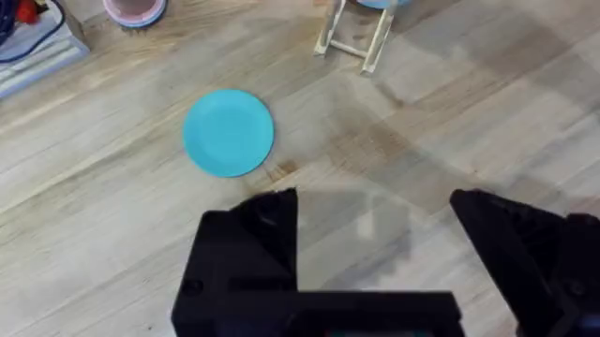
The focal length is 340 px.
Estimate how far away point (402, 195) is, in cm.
43.7
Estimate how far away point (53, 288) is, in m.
0.407
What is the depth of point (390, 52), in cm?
46.5
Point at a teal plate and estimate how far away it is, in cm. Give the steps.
Location: (229, 133)
Edges: (183, 133), (275, 133)
Apparent size = 275 - 183 = 92 px
Real size ≈ 11.6 cm
Depth = focal length · real size / apparent size = 340 · 11.6 / 92 = 42.9 cm
